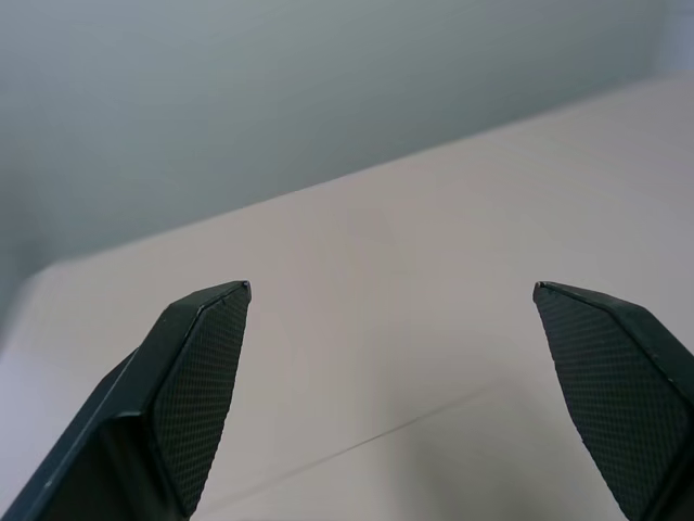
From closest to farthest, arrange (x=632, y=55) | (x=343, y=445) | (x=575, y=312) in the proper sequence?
1. (x=575, y=312)
2. (x=343, y=445)
3. (x=632, y=55)

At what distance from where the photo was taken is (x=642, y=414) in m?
0.065

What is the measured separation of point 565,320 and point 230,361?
0.070 m

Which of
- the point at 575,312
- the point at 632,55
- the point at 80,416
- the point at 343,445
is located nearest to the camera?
the point at 80,416

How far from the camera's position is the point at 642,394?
0.214 feet

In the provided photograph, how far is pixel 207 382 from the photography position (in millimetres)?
74

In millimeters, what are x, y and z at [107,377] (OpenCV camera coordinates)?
(-36, 17, 63)

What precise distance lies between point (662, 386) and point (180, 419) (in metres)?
0.071

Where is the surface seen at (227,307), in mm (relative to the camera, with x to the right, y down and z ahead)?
(-24, 9, 86)

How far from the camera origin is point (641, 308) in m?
0.075

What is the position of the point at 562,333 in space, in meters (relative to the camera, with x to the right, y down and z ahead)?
(0.045, 0.015, 0.091)

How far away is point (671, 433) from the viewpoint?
0.197 ft

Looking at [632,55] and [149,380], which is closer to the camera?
[149,380]

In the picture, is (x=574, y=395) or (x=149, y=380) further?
(x=574, y=395)

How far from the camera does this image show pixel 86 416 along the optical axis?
0.057 metres

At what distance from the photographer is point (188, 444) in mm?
67

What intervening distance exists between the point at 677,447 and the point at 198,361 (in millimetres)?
73

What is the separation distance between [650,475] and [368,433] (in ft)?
0.819

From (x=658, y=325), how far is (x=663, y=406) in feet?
0.051

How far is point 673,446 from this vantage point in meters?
0.060

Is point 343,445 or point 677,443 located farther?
point 343,445

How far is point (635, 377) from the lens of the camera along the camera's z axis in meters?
0.067

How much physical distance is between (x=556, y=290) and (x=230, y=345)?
0.071 m
